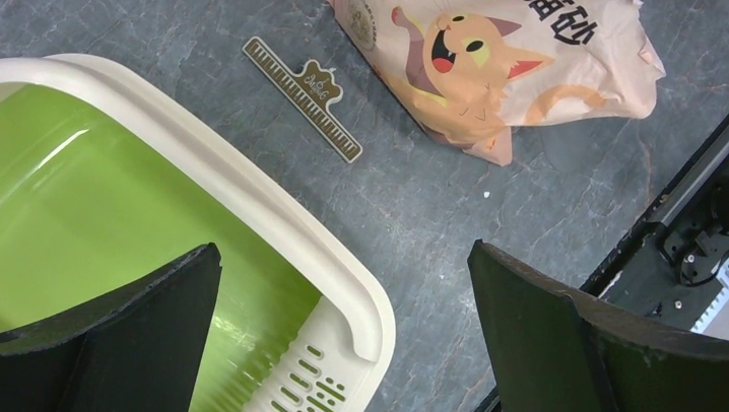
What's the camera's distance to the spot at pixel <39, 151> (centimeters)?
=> 35.9 cm
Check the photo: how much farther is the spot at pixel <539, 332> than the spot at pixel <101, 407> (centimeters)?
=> 2.2 cm
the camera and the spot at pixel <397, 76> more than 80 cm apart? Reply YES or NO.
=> NO
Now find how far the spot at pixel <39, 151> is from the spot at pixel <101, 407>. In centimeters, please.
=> 37.3 cm
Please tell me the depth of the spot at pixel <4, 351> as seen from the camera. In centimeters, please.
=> 6.0 cm
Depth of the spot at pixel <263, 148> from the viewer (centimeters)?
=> 41.3 cm
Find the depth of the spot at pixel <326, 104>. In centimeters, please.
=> 42.6 cm
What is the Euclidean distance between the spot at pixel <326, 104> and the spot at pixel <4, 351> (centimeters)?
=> 38.6 cm
